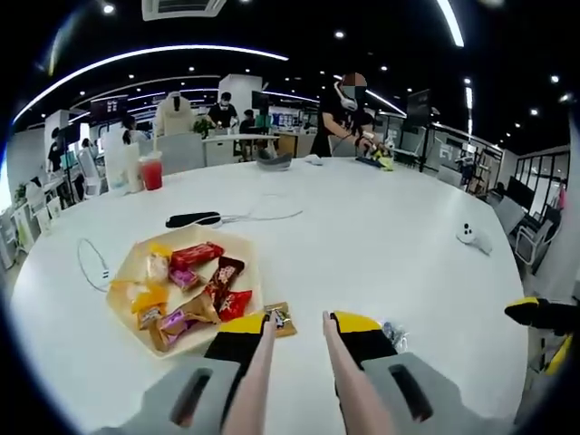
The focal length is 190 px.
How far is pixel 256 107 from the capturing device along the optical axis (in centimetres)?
309.4

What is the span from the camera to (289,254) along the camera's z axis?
301 millimetres

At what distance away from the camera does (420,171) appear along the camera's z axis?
1535 millimetres

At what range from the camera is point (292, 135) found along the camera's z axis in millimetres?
4280

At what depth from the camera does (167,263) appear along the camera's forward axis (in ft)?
0.648

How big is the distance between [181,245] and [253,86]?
5928 millimetres

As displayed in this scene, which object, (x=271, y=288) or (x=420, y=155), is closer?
(x=271, y=288)

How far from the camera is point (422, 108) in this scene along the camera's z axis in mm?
1198

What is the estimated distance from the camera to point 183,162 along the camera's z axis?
3.651 ft

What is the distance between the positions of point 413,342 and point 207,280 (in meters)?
0.265

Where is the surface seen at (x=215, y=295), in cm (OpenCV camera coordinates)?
(-8.9, 7.9, 18.8)

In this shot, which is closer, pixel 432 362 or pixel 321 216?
pixel 432 362

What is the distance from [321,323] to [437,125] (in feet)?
21.850

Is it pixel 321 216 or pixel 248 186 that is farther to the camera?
pixel 248 186

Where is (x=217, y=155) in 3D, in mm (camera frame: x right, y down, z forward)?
(-1066, -944, 2344)

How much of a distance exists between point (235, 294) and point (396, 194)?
67.1 cm

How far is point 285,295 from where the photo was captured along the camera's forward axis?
0.226 m
